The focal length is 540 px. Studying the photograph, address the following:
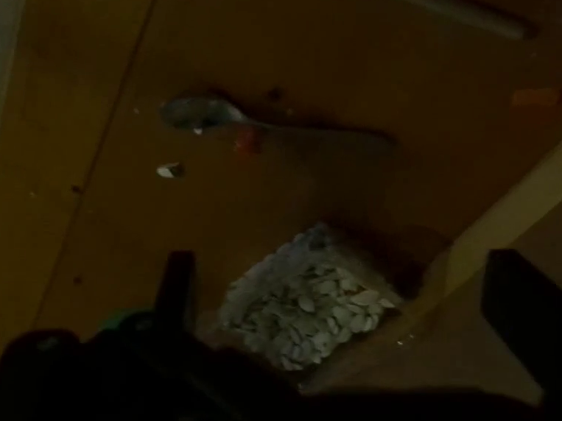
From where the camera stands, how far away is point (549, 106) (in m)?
0.399

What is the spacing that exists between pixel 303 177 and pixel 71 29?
0.210 meters

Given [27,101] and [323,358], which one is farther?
[323,358]

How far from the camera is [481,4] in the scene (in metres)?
0.351

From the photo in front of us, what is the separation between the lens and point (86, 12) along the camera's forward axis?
360mm

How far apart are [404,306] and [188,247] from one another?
0.214 metres

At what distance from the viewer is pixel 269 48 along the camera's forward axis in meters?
0.374

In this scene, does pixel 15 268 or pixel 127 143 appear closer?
pixel 127 143

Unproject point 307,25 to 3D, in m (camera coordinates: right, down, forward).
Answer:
(0.017, -0.124, 0.362)

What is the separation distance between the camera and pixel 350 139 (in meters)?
0.423

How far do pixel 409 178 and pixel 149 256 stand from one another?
10.05 inches

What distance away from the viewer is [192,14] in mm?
359

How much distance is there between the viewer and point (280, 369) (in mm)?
595

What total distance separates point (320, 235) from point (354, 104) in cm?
13.0

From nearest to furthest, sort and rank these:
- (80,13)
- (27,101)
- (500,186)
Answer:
(80,13) < (27,101) < (500,186)

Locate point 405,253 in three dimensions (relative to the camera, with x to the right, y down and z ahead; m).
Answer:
(0.114, 0.040, 0.509)

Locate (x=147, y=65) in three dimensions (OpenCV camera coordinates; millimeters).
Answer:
(-97, -106, 385)

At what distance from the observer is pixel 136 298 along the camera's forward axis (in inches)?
22.54

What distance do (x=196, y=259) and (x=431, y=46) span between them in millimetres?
287

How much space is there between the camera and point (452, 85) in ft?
1.279

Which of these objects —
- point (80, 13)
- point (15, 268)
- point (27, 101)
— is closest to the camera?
point (80, 13)

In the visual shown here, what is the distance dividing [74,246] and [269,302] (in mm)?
201

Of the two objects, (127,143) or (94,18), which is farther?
(127,143)
